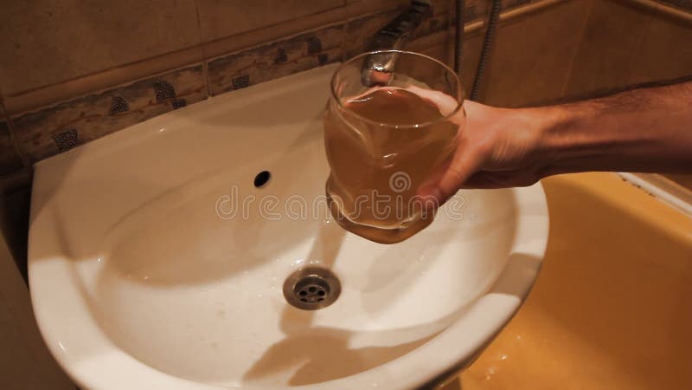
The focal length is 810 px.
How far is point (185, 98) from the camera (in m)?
0.879
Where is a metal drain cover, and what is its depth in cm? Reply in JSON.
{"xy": [311, 289], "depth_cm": 90.8}
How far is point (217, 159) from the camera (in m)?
0.878
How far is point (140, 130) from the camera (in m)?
0.847
